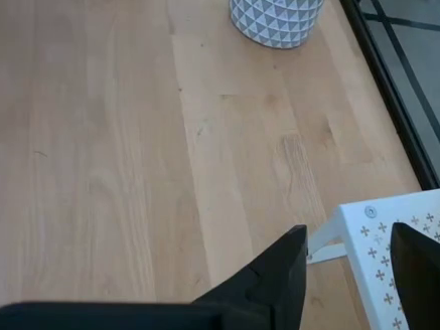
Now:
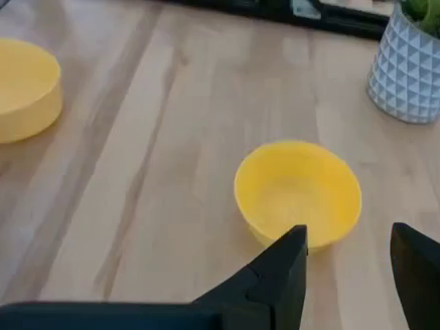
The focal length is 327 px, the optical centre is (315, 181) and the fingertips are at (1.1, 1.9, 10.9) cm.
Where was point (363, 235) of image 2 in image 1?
[224, 165]
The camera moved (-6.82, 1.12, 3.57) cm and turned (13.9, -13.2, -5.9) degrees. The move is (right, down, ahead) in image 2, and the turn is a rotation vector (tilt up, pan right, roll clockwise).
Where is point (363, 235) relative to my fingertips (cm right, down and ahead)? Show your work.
In image 1: (224, 165)
Lens distortion: small
Without the rotation = (224, 165) rotated by (-13.9, 13.2, 5.9) degrees = (299, 239)
Disparity in x = 299 - 363 = -64 px
Pixels from centre = 299 - 315 = -16 px
Depth = (focal length * move right - pixels from centre * move ahead) / disparity = (327 * (-6.82) - (-16) * 3.57) / (-64) = (-2230.14 - (-57.12)) / (-64) = -2173.02 / (-64) = 34.0 cm
Right of the camera ~ 5.1 cm
Down from the camera ~ 5.7 cm
From the fingertips = (right, down, depth) - fingertips = (5.1, 5.7, 34.0) - (1.1, 1.9, 10.9) = (4.0, 3.8, 23.1) cm
Between the fingers? no
